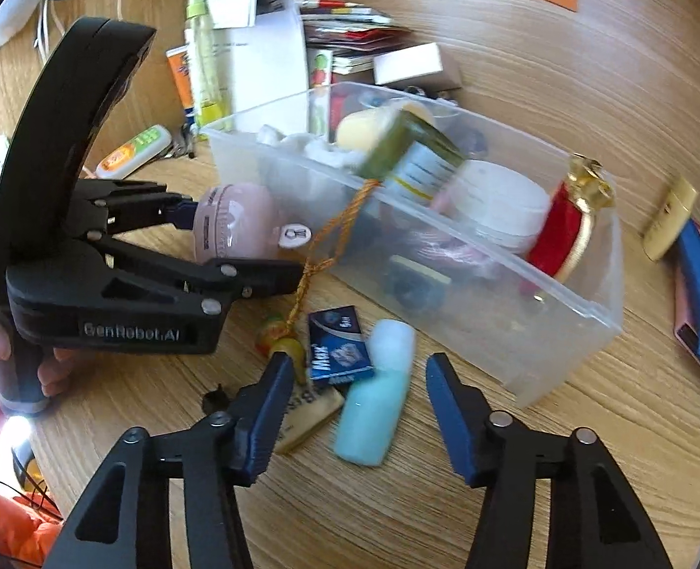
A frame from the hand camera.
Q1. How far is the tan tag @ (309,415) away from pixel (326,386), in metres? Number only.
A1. 0.016

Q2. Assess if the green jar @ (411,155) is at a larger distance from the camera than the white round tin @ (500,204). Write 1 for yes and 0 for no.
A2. 0

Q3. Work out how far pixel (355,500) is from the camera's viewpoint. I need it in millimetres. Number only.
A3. 105

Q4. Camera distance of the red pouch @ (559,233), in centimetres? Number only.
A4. 14.0

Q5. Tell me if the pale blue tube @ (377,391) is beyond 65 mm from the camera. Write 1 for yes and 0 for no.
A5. 1

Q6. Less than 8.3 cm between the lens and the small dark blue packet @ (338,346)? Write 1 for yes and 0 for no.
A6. 0

